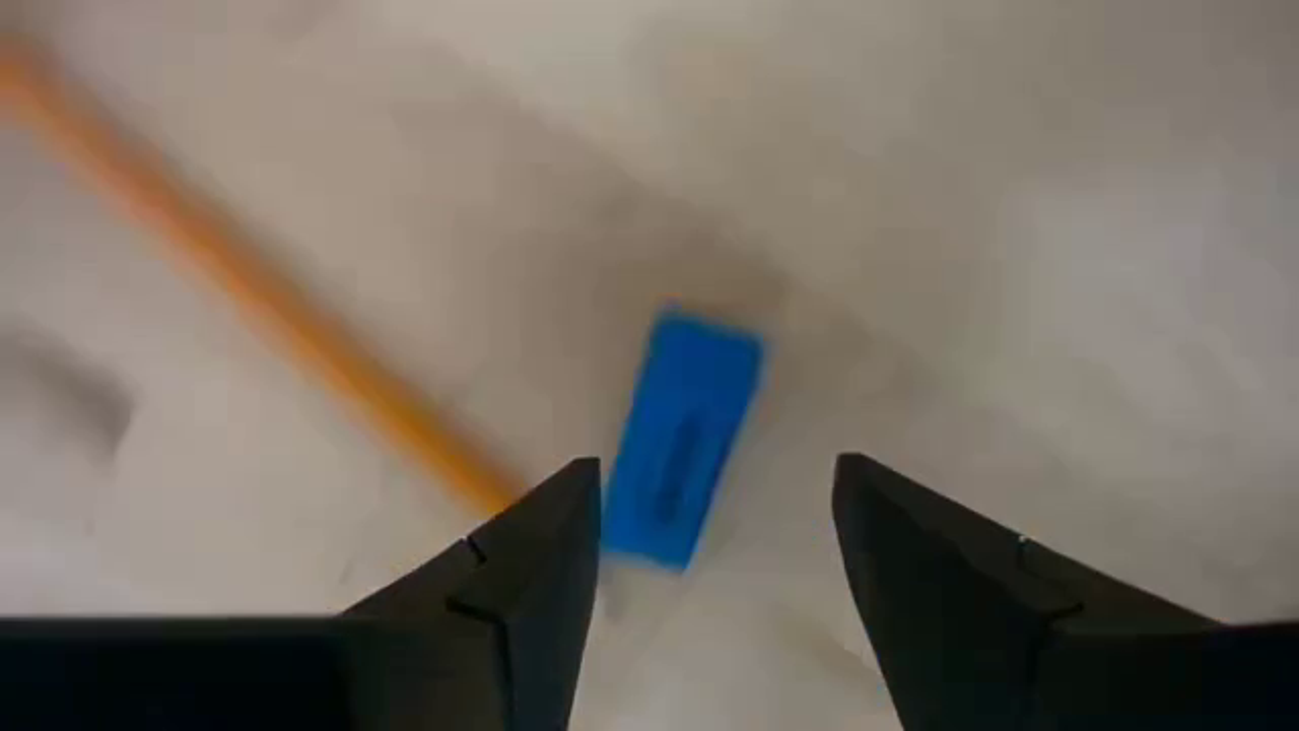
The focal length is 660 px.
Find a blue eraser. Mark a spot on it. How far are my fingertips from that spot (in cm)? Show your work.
Where the fingertips would meet: pixel (717, 479), depth: about 10.9 cm
Blue eraser: pixel (685, 431), depth: about 13.2 cm
Forward = object depth - fingertip depth = 13.2 - 10.9 = 2.3 cm
Right of the fingertips: about -0.4 cm
Down from the fingertips: about -0.6 cm
Total distance = sqrt(forward^2 + right^2 + down^2) = sqrt(2.3^2 + (-0.4)^2 + (-0.6)^2) = 2.4 cm
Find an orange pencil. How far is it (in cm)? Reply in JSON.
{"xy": [246, 287], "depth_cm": 13.4}
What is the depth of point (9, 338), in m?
0.143
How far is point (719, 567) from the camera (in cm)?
14.4
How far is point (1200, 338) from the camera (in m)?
0.118
